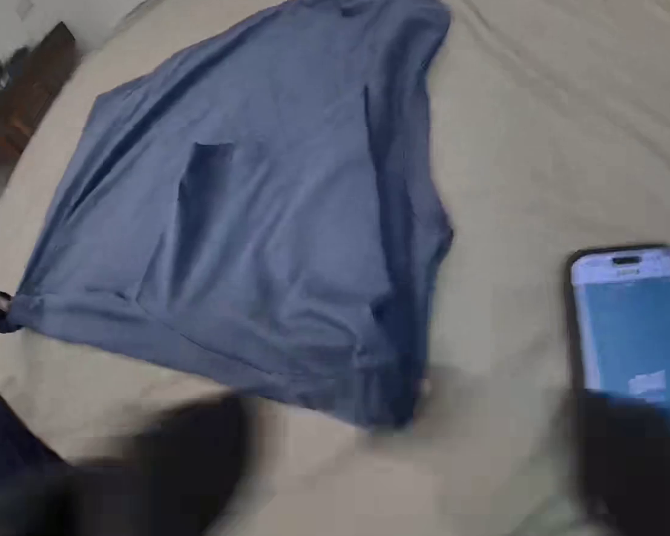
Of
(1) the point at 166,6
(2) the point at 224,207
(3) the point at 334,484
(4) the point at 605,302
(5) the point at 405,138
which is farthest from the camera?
(1) the point at 166,6

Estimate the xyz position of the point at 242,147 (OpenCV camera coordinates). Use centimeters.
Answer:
(-8.9, -10.8, 30.1)

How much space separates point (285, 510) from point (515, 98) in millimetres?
328

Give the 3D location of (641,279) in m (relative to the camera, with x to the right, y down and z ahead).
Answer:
(0.164, 0.009, 0.135)

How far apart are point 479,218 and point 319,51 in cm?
26.6

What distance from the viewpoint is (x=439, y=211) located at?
20.6 cm

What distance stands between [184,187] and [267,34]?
26.2 centimetres

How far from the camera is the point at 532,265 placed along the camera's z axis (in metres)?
0.172

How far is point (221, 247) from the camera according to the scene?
26.1cm

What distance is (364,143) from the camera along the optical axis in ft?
0.806

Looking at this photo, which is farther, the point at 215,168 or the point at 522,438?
the point at 215,168

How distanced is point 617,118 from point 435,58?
0.166 metres

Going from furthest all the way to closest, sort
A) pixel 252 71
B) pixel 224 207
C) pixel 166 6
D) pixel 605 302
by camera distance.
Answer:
1. pixel 166 6
2. pixel 252 71
3. pixel 224 207
4. pixel 605 302

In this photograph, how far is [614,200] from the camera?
16.1 cm

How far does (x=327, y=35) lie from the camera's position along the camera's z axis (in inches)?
13.24

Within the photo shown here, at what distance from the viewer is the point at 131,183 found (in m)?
0.368

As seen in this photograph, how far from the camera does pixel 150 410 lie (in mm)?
249

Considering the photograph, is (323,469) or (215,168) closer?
(323,469)

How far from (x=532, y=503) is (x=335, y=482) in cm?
10.7

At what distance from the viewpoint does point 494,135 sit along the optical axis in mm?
211

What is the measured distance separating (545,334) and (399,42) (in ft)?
0.922

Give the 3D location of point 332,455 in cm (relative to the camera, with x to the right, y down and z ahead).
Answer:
(-0.6, 10.7, 18.1)
